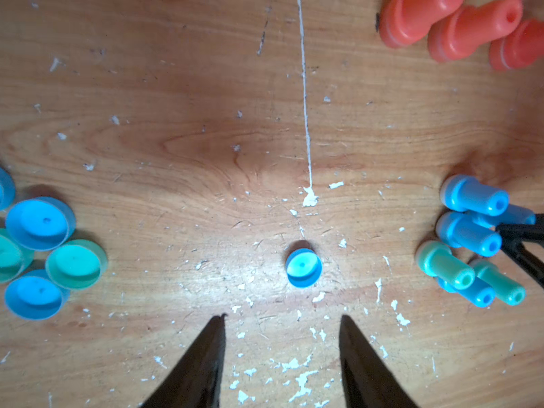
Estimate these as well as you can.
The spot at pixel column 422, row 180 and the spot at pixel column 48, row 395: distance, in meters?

The distance is about 0.294 m.

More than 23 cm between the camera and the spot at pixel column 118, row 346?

nope

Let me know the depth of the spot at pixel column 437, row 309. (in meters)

I'd say 0.210 m.

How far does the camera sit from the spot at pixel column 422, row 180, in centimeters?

The spot at pixel column 422, row 180 sits about 17.0 cm away.

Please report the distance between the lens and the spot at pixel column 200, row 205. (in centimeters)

Depth: 14.4 cm.

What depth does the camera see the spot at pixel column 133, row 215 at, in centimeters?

Around 13.8 cm.

